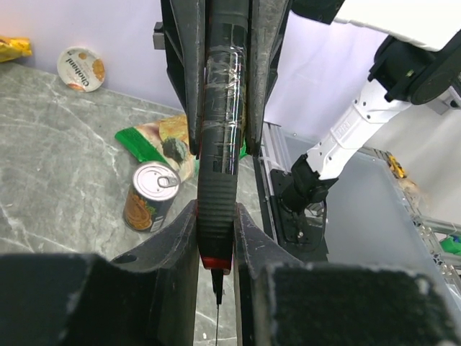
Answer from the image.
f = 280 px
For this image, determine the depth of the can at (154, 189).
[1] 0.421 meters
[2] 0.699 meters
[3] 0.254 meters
1
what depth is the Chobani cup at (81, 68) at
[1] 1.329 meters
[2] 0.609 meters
2
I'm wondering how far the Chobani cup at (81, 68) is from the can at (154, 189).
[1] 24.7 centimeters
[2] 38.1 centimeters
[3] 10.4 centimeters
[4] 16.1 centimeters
2
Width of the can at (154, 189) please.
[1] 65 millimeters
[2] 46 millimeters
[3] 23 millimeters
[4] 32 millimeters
1
